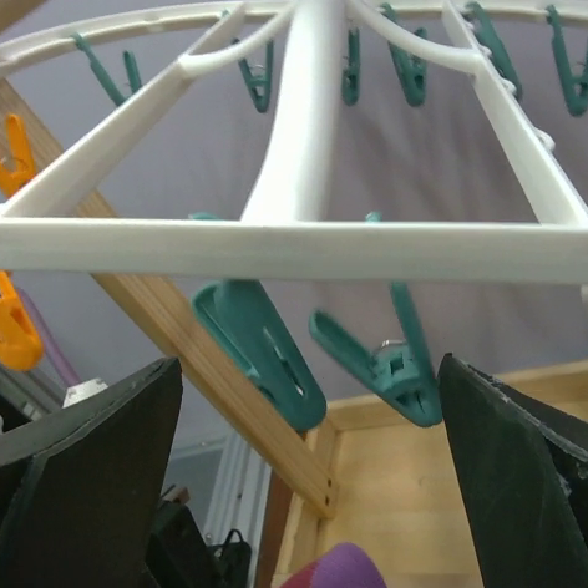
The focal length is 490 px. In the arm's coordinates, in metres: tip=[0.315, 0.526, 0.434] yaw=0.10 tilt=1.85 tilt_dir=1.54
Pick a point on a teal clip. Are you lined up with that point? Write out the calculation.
Teal clip: pixel (398, 373)
Going straight down, the gripper lands at: (308, 365)
Error right in the picture ≈ 0.024 m
Error up in the picture ≈ 0.005 m
Picture right, in the arm's axes = (cos(yaw), sin(yaw)) = (cos(0.10), sin(0.10)) = (0.995, 0.100)
Picture up, in the arm's axes = (-sin(yaw), cos(yaw)) = (-0.100, 0.995)
Move = error right × picture right + error up × picture up = 0.024 × (0.995, 0.100) + 0.005 × (-0.100, 0.995) = (0.023, 0.007) m
New position = tip + move = (0.315, 0.526) + (0.023, 0.007) = (0.338, 0.533) m
Distance to move = √(0.023² + 0.007²) = 0.024 m
Lined up (within 0.02 m)? 0.024 ≥ 0.02, so no
